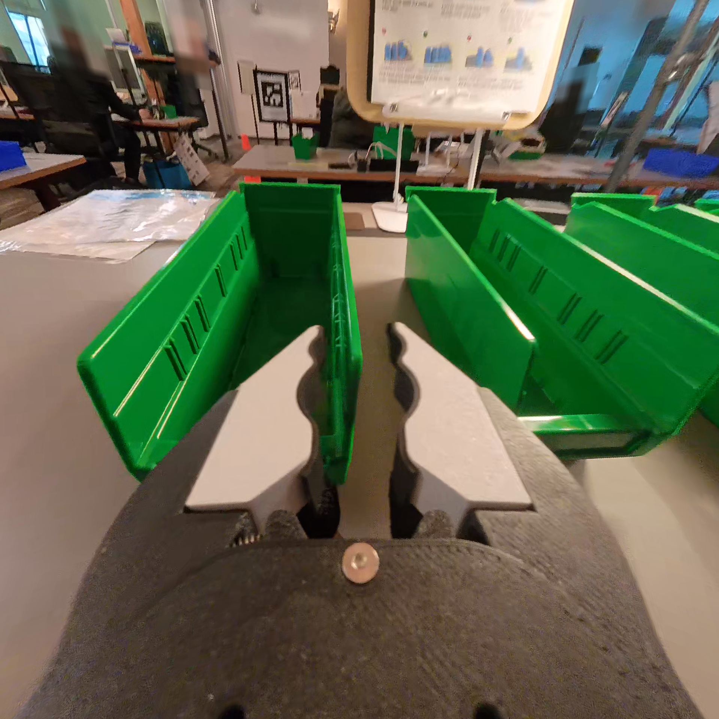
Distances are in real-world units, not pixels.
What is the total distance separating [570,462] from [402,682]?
21.9 cm

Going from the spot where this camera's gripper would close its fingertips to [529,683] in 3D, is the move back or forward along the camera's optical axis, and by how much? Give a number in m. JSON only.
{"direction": "back", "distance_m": 0.114}

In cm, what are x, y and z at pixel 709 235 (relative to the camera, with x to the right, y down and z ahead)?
(37.9, -13.4, 32.7)

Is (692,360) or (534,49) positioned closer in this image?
(692,360)

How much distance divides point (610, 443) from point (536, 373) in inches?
3.77

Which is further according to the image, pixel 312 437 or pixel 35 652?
pixel 35 652

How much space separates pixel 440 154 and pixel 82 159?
232.1 cm

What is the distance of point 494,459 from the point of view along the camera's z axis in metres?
0.072

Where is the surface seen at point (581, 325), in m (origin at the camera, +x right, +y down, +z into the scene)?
(0.162, -0.025, 0.220)

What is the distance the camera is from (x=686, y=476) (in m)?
0.202

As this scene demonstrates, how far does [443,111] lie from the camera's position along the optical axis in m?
0.503

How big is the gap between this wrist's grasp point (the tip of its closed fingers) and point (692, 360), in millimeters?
172

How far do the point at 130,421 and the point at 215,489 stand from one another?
0.310 feet

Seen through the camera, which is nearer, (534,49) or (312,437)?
(312,437)

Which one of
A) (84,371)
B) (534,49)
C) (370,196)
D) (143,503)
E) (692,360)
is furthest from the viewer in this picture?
(370,196)

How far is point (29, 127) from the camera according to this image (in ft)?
9.409

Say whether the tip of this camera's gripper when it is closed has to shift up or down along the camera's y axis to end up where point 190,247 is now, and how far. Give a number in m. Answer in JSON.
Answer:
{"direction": "up", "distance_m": 0.056}

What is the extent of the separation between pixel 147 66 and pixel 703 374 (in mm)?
6324

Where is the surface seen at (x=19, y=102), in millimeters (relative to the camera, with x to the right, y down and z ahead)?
(-3239, -2447, 2875)

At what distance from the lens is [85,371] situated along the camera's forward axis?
111mm

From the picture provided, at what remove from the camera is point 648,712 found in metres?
0.037

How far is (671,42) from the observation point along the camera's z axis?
4.237 m

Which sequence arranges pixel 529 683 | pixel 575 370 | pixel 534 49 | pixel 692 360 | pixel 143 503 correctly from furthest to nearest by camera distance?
1. pixel 534 49
2. pixel 575 370
3. pixel 692 360
4. pixel 143 503
5. pixel 529 683

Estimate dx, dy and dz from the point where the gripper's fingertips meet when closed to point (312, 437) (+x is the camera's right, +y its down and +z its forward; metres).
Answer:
(-0.012, 0.036, -0.075)

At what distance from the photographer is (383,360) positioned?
10.77 inches

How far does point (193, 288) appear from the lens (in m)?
0.193

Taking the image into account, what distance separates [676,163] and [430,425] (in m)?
2.794
